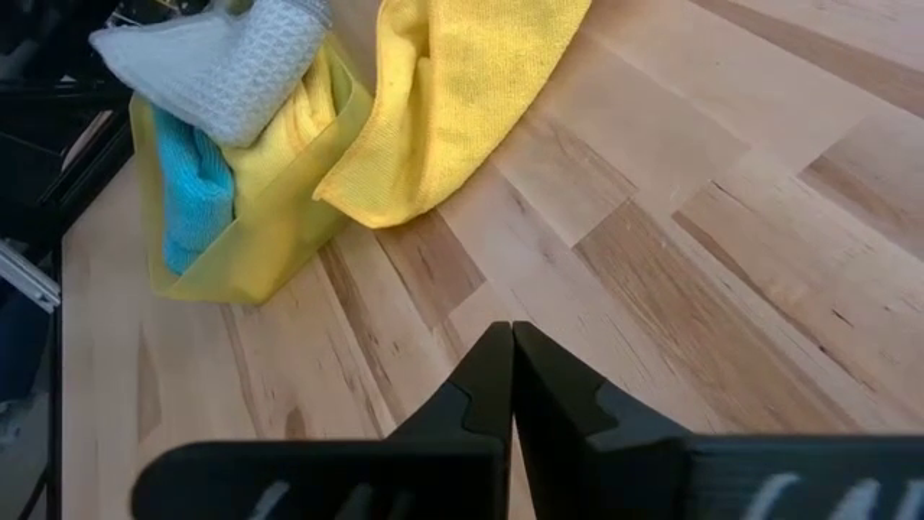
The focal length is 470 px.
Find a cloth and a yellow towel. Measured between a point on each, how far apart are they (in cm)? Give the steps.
Cloth: at (197, 174), depth ~ 28.8 cm
Yellow towel: at (469, 51), depth ~ 27.0 cm
Offset in the image plane ~ 18.2 cm
Depth offset = 28.8 - 27.0 = 1.8 cm
Straight-line distance = sqrt(offset in the image plane**2 + depth offset**2) = sqrt(18.2**2 + 1.8**2) = 18.3 cm
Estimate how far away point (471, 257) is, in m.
0.268
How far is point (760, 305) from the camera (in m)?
0.190
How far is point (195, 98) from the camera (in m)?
0.276
